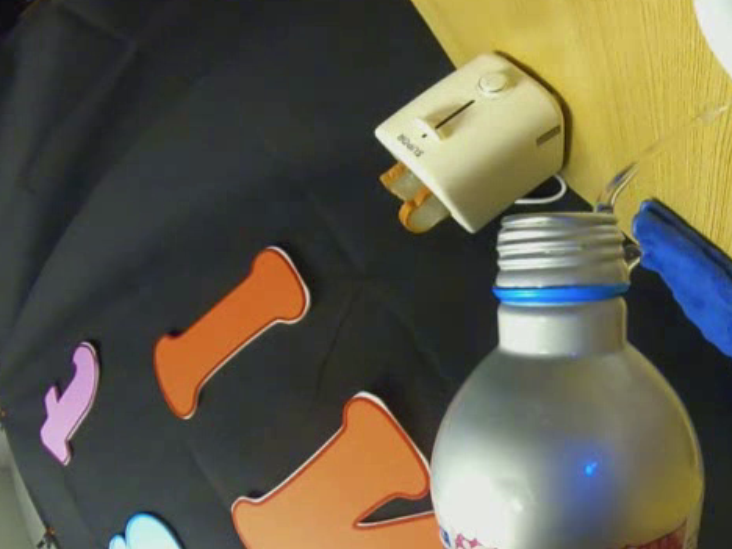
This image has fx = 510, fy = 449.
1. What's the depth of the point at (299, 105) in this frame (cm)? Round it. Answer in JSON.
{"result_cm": 75}
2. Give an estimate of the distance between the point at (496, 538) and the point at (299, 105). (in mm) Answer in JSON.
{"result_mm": 769}
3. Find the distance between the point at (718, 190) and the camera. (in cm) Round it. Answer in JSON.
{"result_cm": 30}
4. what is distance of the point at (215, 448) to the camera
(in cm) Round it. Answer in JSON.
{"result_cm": 67}
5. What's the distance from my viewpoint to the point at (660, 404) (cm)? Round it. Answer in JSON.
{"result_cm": 8}
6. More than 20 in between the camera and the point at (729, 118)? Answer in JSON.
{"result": false}
